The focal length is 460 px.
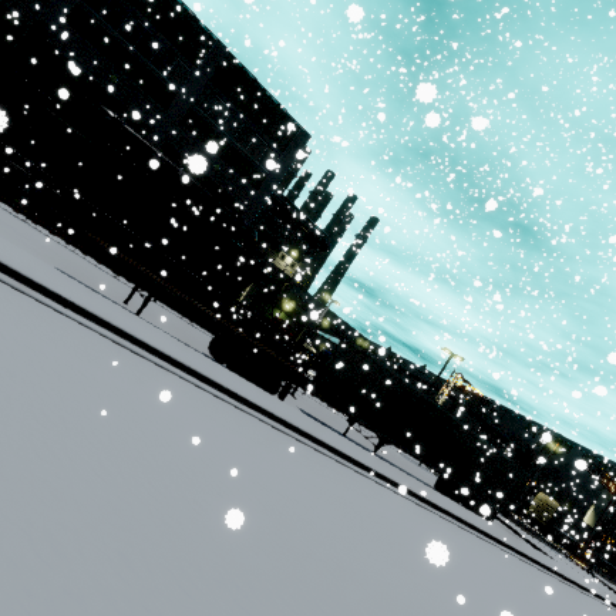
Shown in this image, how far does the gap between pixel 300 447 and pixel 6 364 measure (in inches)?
344

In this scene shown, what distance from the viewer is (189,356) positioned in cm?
1269

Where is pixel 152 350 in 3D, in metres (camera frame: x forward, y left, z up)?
(10.63, 3.76, -1.01)

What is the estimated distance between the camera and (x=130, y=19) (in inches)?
976

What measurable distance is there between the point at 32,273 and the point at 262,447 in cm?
625

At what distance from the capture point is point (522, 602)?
43.3 feet

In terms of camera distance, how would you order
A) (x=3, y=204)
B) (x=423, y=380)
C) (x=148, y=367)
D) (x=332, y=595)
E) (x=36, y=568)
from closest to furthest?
(x=36, y=568) < (x=332, y=595) < (x=148, y=367) < (x=3, y=204) < (x=423, y=380)

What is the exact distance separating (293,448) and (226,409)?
1859mm

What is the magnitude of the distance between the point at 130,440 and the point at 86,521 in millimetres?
2062

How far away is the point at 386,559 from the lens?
8.45 meters

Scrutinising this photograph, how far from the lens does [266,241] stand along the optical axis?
50974mm

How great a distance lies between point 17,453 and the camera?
153 inches

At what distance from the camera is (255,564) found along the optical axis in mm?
5074

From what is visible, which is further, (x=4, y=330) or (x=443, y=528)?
(x=443, y=528)

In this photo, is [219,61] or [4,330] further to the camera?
[219,61]

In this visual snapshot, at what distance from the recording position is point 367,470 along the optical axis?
1573 centimetres

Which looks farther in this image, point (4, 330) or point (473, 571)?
point (473, 571)

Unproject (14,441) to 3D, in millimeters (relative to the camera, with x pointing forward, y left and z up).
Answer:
(4007, 2728, -1239)

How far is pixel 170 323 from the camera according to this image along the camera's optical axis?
1907 centimetres

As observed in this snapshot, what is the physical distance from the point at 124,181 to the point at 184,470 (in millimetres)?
20022

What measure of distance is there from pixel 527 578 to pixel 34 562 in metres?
19.6

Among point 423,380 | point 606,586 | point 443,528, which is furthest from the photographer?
point 423,380

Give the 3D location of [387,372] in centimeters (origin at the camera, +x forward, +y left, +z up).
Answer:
(2114, -346, -284)
